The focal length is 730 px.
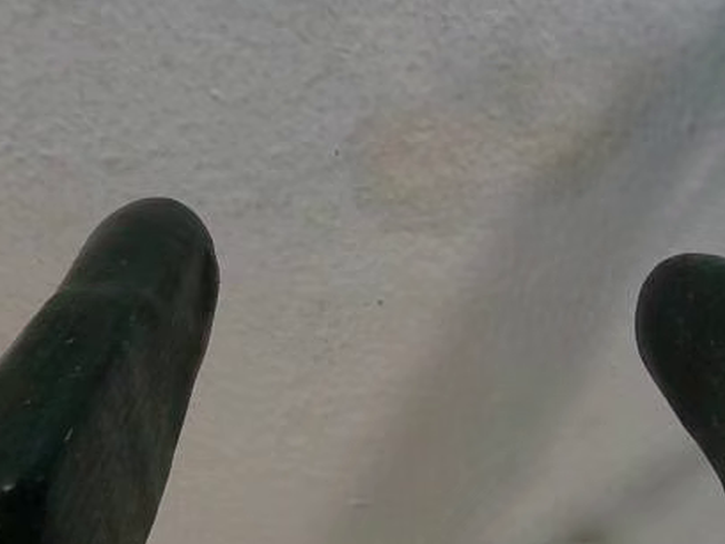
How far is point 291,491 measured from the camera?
0.803 ft

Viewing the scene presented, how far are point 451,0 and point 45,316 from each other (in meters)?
0.116

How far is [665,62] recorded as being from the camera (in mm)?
165

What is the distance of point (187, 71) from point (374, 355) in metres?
0.097

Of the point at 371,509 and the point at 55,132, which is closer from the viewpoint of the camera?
the point at 55,132

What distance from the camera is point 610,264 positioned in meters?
0.199

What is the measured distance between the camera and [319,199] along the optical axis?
0.182 m

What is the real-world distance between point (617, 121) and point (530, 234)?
0.123 ft

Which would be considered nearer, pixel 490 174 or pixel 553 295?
pixel 490 174

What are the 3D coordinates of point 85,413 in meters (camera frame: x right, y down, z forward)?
(-0.024, 0.012, 0.063)

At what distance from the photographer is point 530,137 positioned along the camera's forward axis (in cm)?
17.5

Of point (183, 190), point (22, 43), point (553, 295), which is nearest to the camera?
point (22, 43)

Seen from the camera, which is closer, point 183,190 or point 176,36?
point 176,36

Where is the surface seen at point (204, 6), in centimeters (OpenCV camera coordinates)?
(-3.4, -5.7, 15.2)

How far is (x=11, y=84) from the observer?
0.160 m

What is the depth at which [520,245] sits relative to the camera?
7.63 inches

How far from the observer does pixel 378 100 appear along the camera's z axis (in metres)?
0.167

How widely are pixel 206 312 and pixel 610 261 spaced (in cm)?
13.5

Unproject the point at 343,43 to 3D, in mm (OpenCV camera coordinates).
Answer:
(-4, -52, 159)

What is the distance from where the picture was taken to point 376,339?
21.0cm

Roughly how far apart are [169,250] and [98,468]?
0.100 feet

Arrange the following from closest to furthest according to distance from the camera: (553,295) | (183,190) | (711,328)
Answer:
(711,328), (183,190), (553,295)

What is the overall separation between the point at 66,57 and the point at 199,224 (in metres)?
0.082
